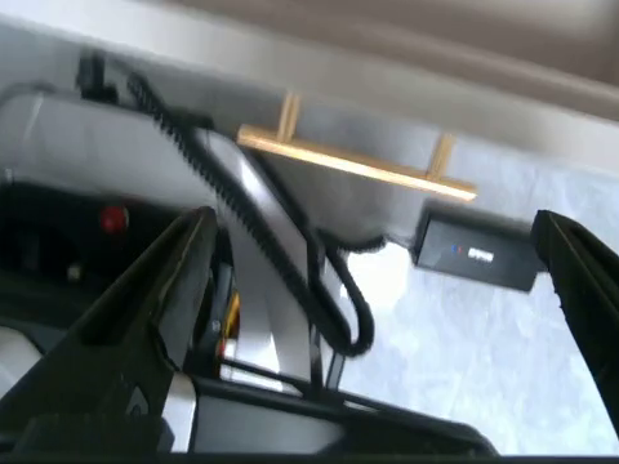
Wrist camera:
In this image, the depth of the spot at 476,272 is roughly 0.706 m.
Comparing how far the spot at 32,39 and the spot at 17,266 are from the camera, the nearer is the spot at 17,266.
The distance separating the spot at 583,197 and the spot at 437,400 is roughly 0.480 m.
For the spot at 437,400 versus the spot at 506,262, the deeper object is the spot at 437,400.
